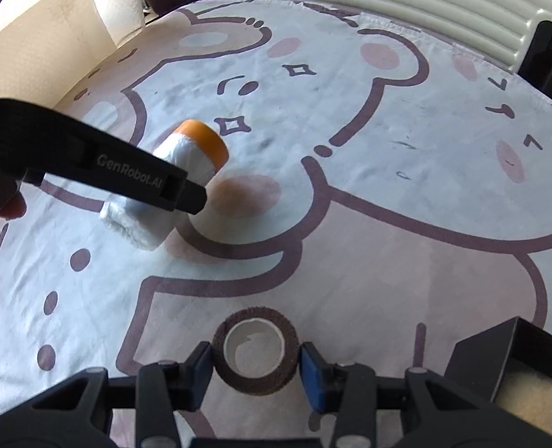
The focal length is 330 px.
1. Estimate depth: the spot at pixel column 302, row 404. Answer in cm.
17 cm
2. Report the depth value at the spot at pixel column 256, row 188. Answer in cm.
24 cm
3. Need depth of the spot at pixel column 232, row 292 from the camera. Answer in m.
0.21 m
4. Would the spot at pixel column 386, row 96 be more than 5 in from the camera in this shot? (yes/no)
yes
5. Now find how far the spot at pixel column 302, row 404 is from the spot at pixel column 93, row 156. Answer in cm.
16 cm
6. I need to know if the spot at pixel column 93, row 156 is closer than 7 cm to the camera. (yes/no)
no
